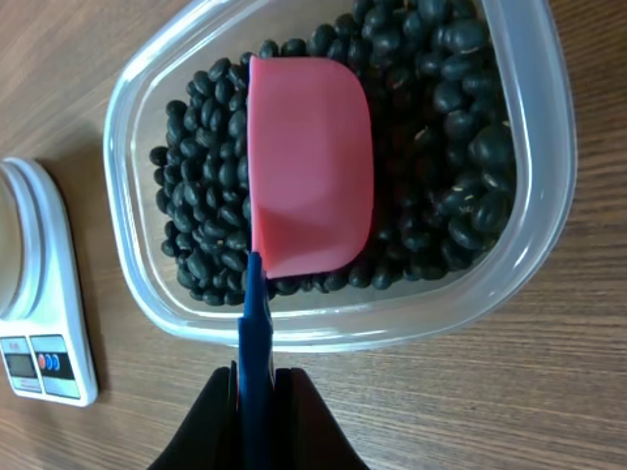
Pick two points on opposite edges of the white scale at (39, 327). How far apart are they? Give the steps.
Actual size ~ 21.3 cm
Edges: (11, 159), (53, 400)
Size in pixels = sqrt((53 - 11)**2 + (400 - 159)**2) = 245 px
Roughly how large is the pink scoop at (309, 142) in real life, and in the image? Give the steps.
Actual size ~ 6.5 cm
Edges: (307, 57), (313, 271)
Size in pixels = sqrt((313 - 307)**2 + (271 - 57)**2) = 214 px
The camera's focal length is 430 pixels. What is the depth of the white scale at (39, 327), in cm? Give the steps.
Distance from the camera = focal length * actual size / size in pixels = 430 * 21.3 / 245 = 37.4 cm
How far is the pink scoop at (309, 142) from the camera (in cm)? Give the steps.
Distance from the camera = focal length * actual size / size in pixels = 430 * 6.5 / 214 = 13.1 cm
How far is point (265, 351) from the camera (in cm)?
8.0
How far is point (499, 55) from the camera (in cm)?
9.2
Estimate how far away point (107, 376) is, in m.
0.341
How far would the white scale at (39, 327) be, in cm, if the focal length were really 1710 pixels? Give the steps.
Distance from the camera = focal length * actual size / size in pixels = 1710 * 21.3 / 245 = 148.7 cm
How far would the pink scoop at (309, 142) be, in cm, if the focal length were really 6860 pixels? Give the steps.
Distance from the camera = focal length * actual size / size in pixels = 6860 * 6.5 / 214 = 208.4 cm
